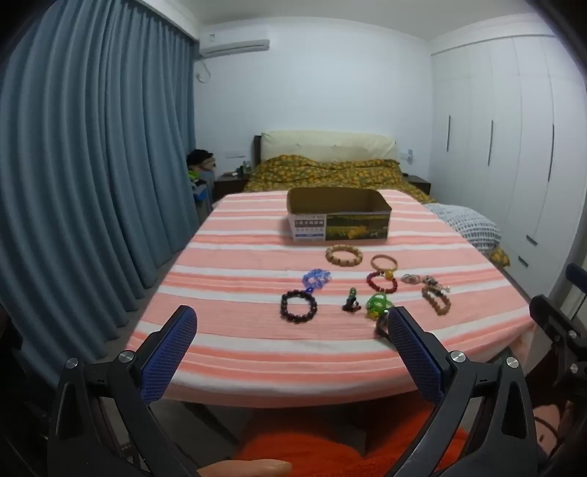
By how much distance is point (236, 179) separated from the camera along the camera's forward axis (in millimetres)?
2555

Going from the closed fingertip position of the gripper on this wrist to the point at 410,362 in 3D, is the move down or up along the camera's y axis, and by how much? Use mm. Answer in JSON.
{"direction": "down", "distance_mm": 19}

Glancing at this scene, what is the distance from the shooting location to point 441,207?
1221mm

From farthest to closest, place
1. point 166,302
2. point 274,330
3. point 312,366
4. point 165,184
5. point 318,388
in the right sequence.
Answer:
point 165,184 → point 166,302 → point 274,330 → point 312,366 → point 318,388

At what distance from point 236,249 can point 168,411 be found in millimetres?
929

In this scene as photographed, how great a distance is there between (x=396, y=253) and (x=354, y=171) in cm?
200.0

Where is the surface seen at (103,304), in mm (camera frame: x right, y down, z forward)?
(-1184, 388, 1010)

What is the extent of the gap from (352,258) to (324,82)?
2.578 m

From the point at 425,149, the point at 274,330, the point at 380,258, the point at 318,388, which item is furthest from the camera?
the point at 425,149

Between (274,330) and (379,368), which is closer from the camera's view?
(379,368)

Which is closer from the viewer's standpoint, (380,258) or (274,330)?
(274,330)

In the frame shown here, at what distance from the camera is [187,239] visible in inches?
80.88

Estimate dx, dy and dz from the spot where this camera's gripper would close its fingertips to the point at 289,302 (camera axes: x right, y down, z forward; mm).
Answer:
(-4, 76, 279)

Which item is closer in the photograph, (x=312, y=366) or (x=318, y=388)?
(x=318, y=388)

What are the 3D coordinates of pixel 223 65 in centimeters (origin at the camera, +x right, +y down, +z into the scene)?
(-82.7, -215.5, 203.9)

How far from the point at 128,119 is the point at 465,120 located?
3229mm

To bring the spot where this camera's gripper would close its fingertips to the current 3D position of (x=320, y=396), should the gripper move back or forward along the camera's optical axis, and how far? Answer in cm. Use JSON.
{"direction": "forward", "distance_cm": 12.6}

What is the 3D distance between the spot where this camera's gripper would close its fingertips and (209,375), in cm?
24.0

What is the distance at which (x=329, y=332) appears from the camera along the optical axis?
34.4 cm

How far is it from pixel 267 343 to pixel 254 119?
2697 mm

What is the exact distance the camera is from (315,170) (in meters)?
2.329

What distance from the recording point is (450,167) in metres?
2.199

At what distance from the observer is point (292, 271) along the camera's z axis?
0.493m

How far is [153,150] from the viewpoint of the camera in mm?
1495

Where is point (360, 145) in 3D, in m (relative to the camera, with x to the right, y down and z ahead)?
(0.815, -1.153, 2.424)

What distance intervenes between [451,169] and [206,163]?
3026mm

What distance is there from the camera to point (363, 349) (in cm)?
30.6
